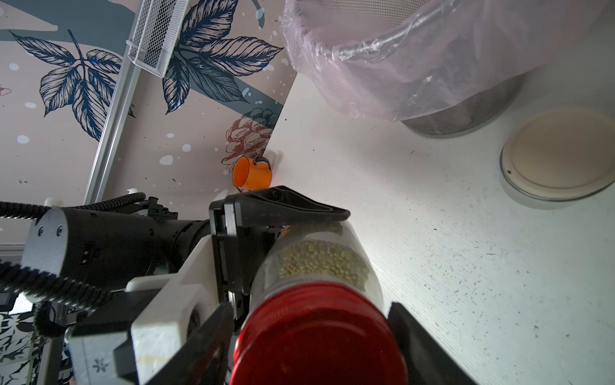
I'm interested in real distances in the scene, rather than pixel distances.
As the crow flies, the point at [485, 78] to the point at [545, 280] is 25.6 cm.
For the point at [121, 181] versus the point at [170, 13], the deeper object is the point at [121, 181].
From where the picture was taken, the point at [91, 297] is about 11.5 cm away.
